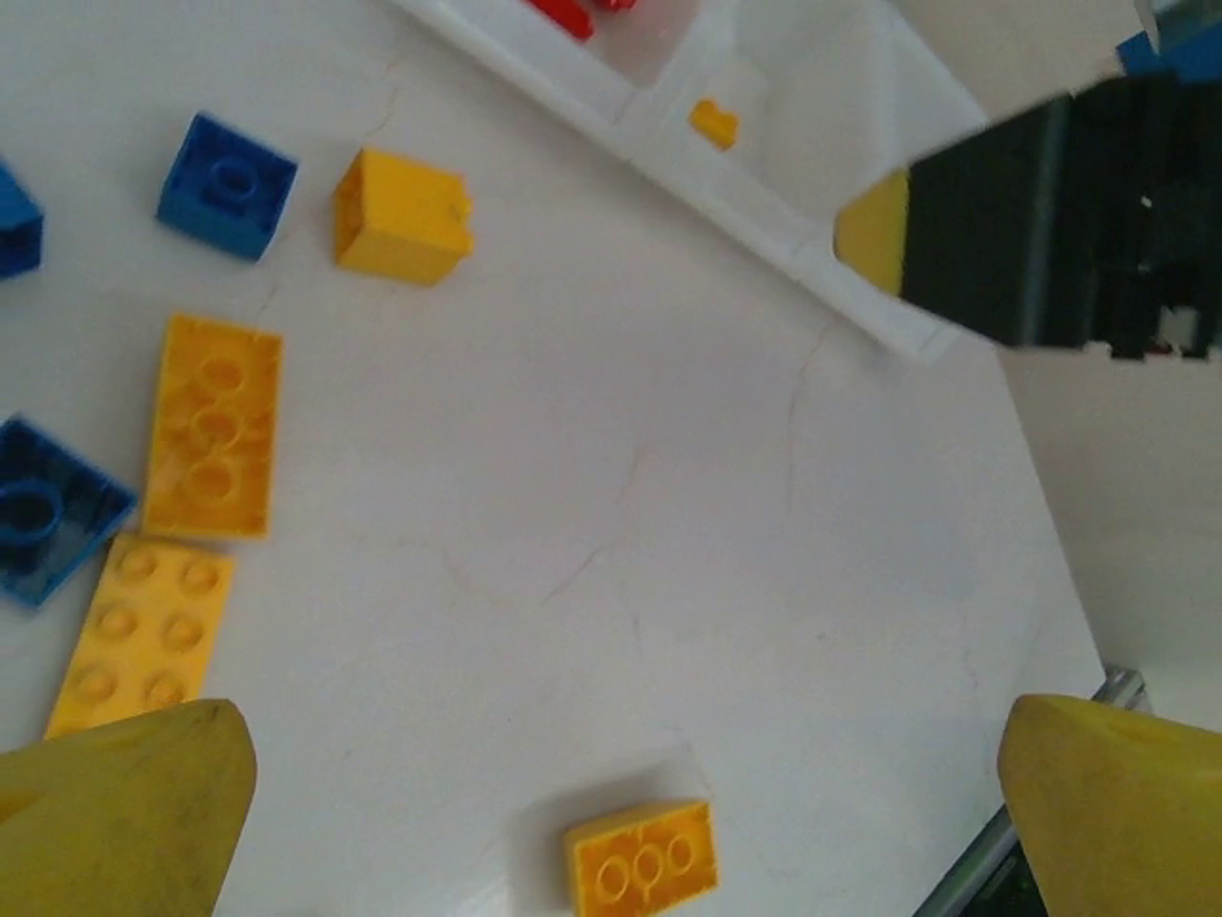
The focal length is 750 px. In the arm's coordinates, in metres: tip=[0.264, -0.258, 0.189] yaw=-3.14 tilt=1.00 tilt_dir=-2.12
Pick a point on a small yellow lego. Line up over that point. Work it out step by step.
Small yellow lego: at (149, 629)
Spot straight below the gripper: (256, 736)
Offset right in the image ~ -0.034 m
Offset up in the image ~ 0.027 m
Image right, in the arm's axes = (cos(yaw), sin(yaw)) = (cos(-3.14), sin(-3.14)) = (-1.000, -0.002)
Image up, in the arm's axes = (-sin(yaw), cos(yaw)) = (0.002, -1.000)
Move = offset right * image right + offset up * image up = -0.034 * (-1.000, -0.002) + 0.027 * (0.002, -1.000) = (0.034, -0.027) m
Target = tip + move = (0.264, -0.258) + (0.034, -0.027) = (0.298, -0.285) m
Distance to move = sqrt(0.034**2 + (-0.027)**2) = 0.043 m
Already lined up (within 0.02 m)? 0.043 >= 0.02, so no
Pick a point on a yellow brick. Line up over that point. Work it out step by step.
Yellow brick: at (718, 125)
Spot straight below the gripper: (256, 736)
Offset right in the image ~ 0.169 m
Offset up in the image ~ 0.293 m
Image right, in the arm's axes = (cos(yaw), sin(yaw)) = (cos(-3.14), sin(-3.14)) = (-1.000, -0.002)
Image up, in the arm's axes = (-sin(yaw), cos(yaw)) = (0.002, -1.000)
Move = offset right * image right + offset up * image up = 0.169 * (-1.000, -0.002) + 0.293 * (0.002, -1.000) = (-0.168, -0.293) m
Target = tip + move = (0.264, -0.258) + (-0.168, -0.293) = (0.096, -0.551) m
Distance to move = sqrt((-0.168)**2 + (-0.293)**2) = 0.338 m
Already lined up (within 0.02 m)? 0.338 >= 0.02, so no
